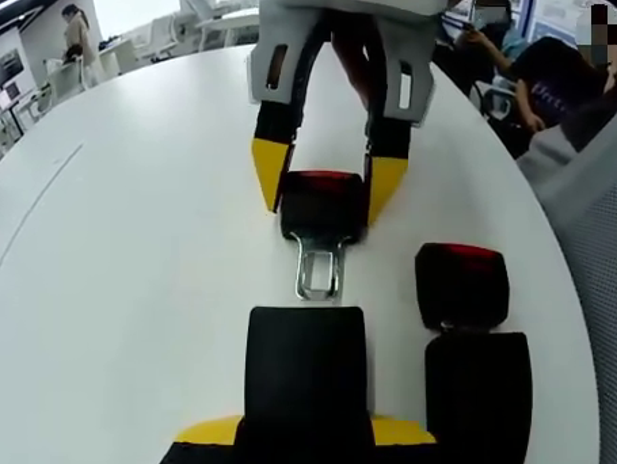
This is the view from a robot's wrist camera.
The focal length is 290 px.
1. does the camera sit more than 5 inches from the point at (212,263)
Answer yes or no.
Yes.
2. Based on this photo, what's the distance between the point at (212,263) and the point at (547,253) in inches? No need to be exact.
10
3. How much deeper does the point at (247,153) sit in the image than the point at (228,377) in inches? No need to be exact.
5
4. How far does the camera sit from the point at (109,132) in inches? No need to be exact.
12
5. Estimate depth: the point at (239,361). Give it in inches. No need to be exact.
5
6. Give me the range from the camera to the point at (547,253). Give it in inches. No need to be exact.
7
